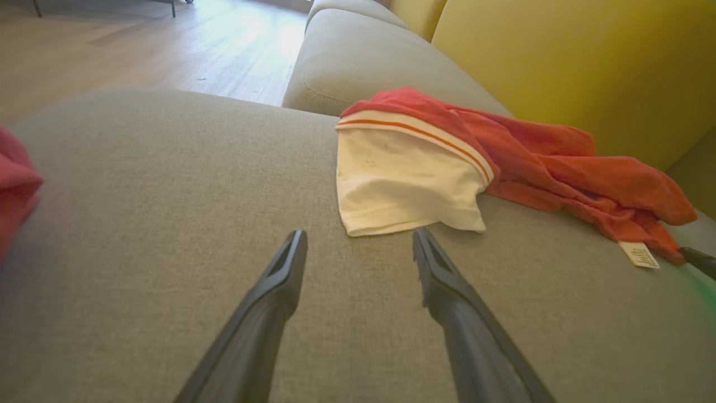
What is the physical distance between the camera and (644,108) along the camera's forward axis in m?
0.502

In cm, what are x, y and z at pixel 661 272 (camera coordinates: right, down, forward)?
(30.1, 7.9, 25.3)

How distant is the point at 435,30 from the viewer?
4.337ft

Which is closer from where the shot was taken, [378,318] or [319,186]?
[378,318]

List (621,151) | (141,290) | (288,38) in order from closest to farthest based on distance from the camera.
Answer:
1. (141,290)
2. (621,151)
3. (288,38)

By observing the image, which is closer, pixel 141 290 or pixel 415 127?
pixel 141 290

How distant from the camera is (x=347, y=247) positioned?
0.616 ft

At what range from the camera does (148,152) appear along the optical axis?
223 millimetres

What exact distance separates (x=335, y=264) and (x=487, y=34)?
3.295 ft

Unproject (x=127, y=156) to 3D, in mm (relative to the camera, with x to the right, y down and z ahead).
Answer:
(-183, -29, 215)

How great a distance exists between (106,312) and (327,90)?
48.5cm

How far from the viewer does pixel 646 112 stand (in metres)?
0.504

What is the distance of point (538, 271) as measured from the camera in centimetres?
21.1

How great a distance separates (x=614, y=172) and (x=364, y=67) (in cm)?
50.7

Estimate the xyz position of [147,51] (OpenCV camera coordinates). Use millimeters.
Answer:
(-988, -674, 1262)

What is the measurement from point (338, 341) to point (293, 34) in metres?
2.377

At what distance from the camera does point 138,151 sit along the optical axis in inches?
8.68

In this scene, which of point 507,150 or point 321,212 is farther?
point 507,150

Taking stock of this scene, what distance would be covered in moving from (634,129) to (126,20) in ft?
7.488

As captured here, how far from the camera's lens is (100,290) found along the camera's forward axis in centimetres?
13.5

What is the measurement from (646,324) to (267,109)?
1.319 feet

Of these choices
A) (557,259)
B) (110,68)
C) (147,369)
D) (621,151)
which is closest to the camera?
(147,369)

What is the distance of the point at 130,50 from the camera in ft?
4.038
